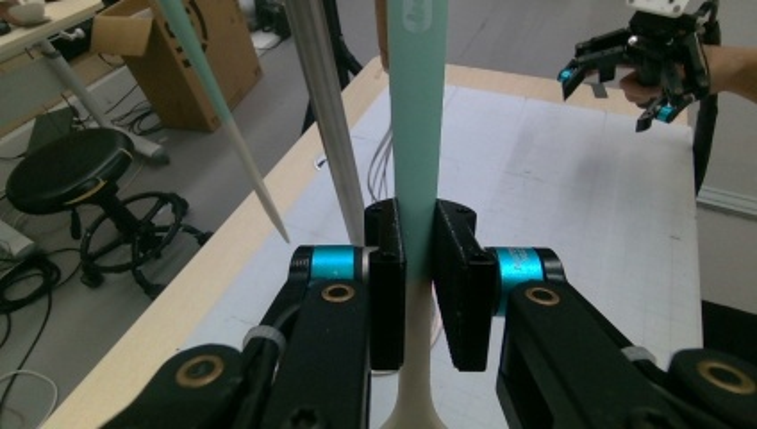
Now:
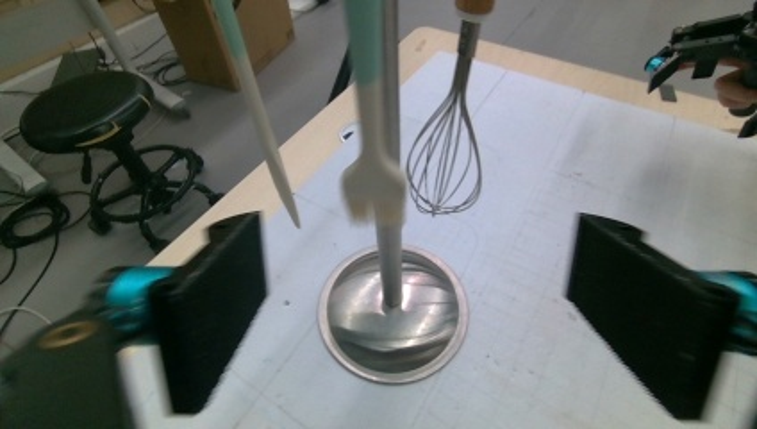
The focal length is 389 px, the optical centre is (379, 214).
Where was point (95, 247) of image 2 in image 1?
[90, 300]
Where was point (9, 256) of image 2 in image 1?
[4, 321]
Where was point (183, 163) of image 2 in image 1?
[168, 208]
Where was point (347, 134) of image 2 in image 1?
[320, 163]
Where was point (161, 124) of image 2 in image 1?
[142, 172]
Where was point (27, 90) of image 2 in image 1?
[3, 155]
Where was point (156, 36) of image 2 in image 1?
[127, 88]
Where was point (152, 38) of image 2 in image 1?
[123, 90]
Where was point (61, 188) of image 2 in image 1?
[49, 247]
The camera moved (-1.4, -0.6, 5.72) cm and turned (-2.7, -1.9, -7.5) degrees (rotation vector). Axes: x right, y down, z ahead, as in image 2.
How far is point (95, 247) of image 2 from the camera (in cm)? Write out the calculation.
In image 1: (90, 300)
Lens distortion: small
Without the rotation = (90, 300) rotated by (2.7, 1.9, 7.5) degrees = (104, 243)
Disparity in x = 104 - 95 = 9 px, too small to triangulate
Depth ≈ 123.4 cm
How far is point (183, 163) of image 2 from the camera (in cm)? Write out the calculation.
In image 1: (168, 208)
Lens distortion: small
Without the rotation = (168, 208) rotated by (2.7, 1.9, 7.5) degrees = (187, 164)
Disparity in x = 187 - 183 = 4 px, too small to triangulate
Depth ≈ 138.5 cm
